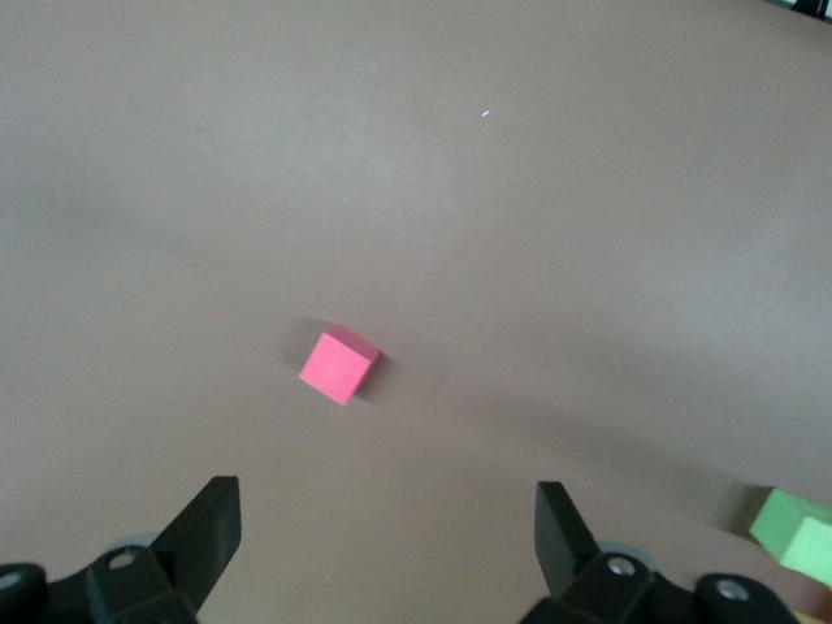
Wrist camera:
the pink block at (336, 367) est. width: 6 cm.
